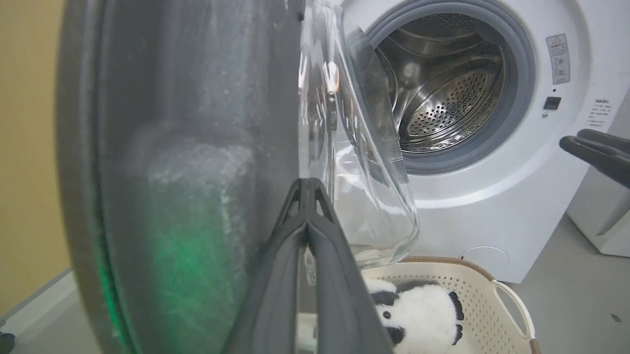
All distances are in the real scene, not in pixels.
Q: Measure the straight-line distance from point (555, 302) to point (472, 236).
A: 11.6 inches
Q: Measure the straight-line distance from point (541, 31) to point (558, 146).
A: 8.1 inches
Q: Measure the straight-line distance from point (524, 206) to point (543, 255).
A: 14.3 inches
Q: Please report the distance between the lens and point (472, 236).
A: 21.7 inches
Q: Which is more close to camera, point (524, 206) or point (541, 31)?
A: point (541, 31)
